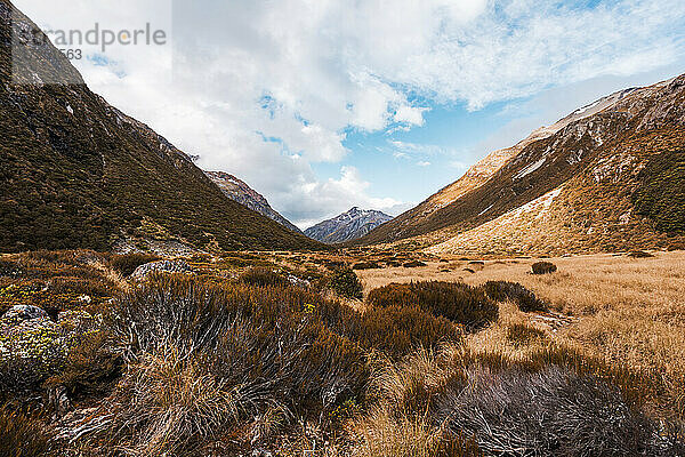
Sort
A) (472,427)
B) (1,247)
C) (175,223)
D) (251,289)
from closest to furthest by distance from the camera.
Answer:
(472,427), (251,289), (1,247), (175,223)

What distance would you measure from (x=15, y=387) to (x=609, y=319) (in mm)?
8482

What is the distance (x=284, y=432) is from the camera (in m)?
2.10

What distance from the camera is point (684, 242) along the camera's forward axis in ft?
85.1

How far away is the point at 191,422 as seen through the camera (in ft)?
6.47

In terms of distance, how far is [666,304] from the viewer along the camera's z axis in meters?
5.74

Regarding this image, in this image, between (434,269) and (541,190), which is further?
(541,190)

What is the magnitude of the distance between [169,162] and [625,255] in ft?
276

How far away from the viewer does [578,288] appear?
26.9 ft

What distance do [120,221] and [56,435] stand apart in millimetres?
35887

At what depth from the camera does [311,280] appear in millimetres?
11469

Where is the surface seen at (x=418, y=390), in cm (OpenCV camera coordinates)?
(78, 167, 258)

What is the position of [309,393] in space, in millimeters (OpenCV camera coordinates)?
(-329, 1668, 2520)

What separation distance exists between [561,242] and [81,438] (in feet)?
165

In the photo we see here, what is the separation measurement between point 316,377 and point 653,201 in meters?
50.4

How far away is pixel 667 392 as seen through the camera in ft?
8.86

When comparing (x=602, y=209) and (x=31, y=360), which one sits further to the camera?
(x=602, y=209)

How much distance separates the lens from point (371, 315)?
4477 mm

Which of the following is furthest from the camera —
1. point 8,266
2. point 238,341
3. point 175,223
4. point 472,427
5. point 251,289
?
point 175,223

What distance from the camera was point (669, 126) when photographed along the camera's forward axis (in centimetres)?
4303

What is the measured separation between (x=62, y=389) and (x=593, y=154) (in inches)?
3998

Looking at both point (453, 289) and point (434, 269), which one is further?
point (434, 269)

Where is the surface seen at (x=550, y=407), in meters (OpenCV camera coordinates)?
(1.74, 1.49, 2.08)
